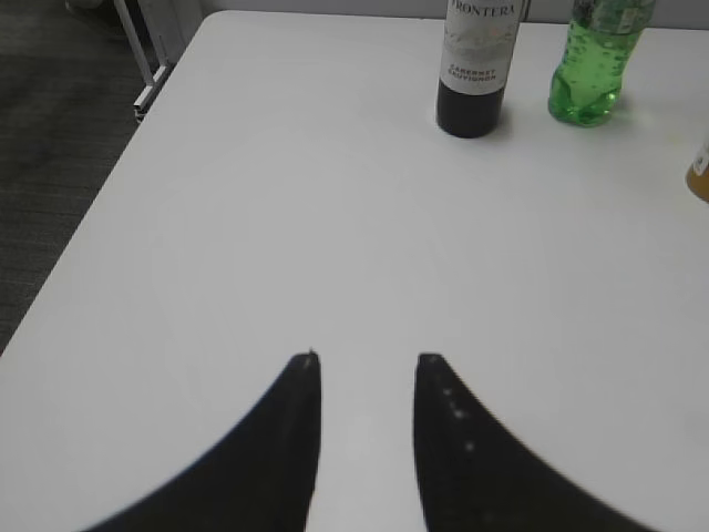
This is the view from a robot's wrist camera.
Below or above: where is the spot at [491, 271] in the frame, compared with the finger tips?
above

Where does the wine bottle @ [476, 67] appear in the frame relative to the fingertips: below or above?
above

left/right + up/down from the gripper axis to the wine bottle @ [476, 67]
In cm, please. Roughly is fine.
right: 9 cm and up: 6 cm

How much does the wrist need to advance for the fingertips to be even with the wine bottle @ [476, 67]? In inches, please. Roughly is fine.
15 in

